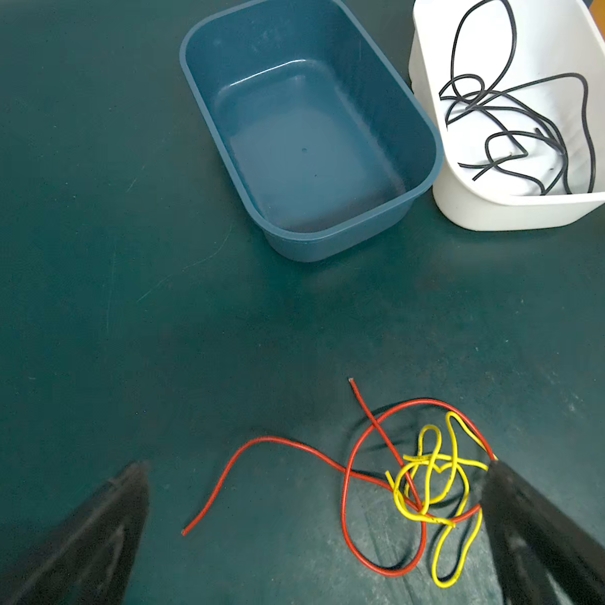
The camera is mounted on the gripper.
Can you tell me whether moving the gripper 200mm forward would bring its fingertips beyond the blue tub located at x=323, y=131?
no
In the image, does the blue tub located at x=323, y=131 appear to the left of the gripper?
no
